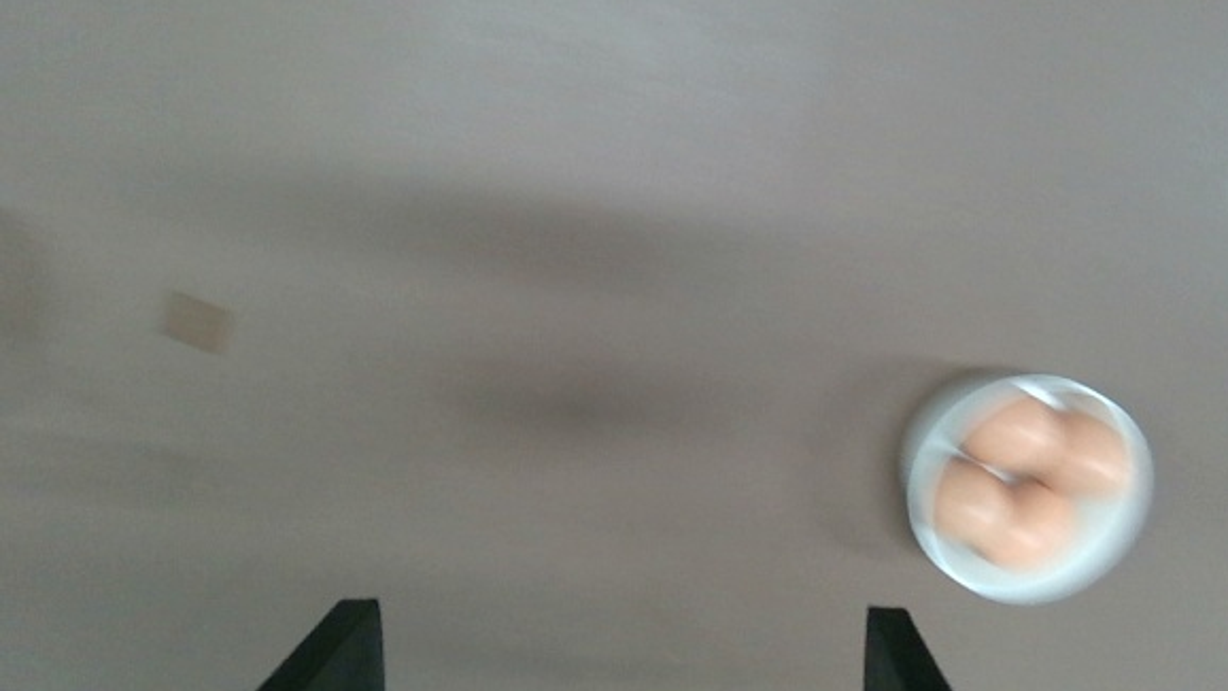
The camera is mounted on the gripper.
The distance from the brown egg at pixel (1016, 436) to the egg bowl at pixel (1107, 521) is 8.6 cm.
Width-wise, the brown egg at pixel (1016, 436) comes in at 4.1 cm.
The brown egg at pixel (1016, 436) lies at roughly 39.8 cm from the camera.
